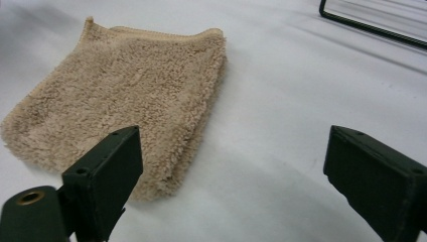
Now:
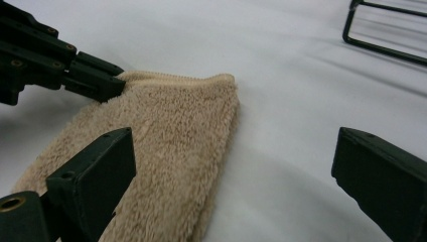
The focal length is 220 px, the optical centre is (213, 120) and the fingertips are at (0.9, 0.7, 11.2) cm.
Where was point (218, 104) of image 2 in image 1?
[207, 53]
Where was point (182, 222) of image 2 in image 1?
[174, 142]
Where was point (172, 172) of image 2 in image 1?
[164, 109]
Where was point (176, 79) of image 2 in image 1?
[168, 36]
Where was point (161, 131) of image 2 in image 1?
[154, 76]
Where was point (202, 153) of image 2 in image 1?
[193, 90]
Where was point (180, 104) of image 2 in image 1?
[173, 55]
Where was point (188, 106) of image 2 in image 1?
[180, 57]
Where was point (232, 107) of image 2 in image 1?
[220, 55]
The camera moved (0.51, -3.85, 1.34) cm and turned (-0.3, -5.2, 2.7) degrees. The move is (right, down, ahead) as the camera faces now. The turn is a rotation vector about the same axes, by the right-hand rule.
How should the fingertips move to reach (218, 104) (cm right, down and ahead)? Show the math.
In image 1: (207, 53)
Lens distortion: small
Without the rotation = (207, 53) rotated by (0.3, 5.2, -2.7) degrees = (224, 52)
Disparity in y = 52 - 104 = -52 px
Pixels from centre = 52 - 120 = -68 px
Depth = (focal length × move down - pixels from centre × move ahead) / disparity = (220 × (-3.85) - (-68) × 1.34) / (-52) = (-847 - (-91.12)) / (-52) = -755.88 / (-52) = 14.5 cm
Right of the camera = (x - centre x) × depth / focal length = (218 - 213) × 14.5 / 220 = 0.3 cm
Down from the camera = (y - centre y) × depth / focal length = (104 - 120) × 14.5 / 220 = -1.1 cm
Offset = (right, down, depth) - fingertips = (0.3, -1.1, 14.5) - (0.9, 0.7, 11.2) = (-0.6, -1.8, 3.3) cm
Between the fingers? no
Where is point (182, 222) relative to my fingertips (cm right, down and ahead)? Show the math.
In image 1: (174, 142)
Lens distortion: small
Without the rotation = (174, 142) rotated by (0.3, 5.2, -2.7) degrees = (195, 142)
Disparity in y = 142 - 222 = -80 px
Pixels from centre = 142 - 120 = 22 px
Depth = (focal length × move down - pixels from centre × move ahead) / disparity = (220 × (-3.85) - 22 × 1.34) / (-80) = (-847 - 29.48) / (-80) = -876.48 / (-80) = 11.0 cm
Right of the camera = (x - centre x) × depth / focal length = (182 - 213) × 11.0 / 220 = -1.6 cm
Down from the camera = (y - centre y) × depth / focal length = (222 - 120) × 11.0 / 220 = 5.1 cm
Offset = (right, down, depth) - fingertips = (-1.6, 5.1, 11.0) - (0.9, 0.7, 11.2) = (-2.5, 4.4, -0.2) cm
Between the fingers? no
